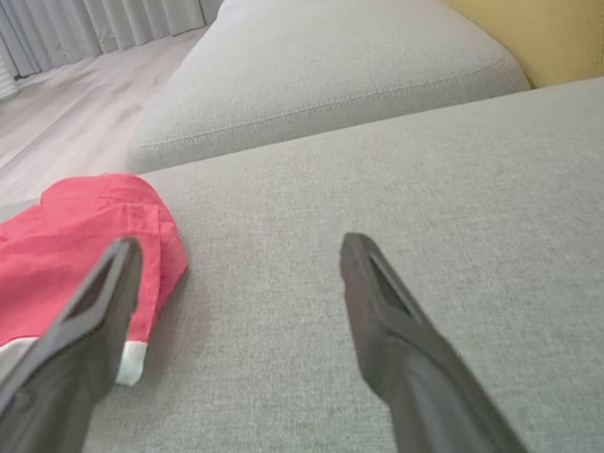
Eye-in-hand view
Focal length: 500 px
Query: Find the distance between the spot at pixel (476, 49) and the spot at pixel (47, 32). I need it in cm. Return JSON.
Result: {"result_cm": 399.2}
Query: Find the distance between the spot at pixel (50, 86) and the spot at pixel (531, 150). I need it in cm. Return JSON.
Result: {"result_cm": 355.3}
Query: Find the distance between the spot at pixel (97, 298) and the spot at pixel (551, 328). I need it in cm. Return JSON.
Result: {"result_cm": 19.7}
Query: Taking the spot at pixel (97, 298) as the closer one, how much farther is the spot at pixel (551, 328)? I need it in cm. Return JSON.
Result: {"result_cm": 13.5}
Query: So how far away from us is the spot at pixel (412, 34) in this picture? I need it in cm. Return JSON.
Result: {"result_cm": 73.7}
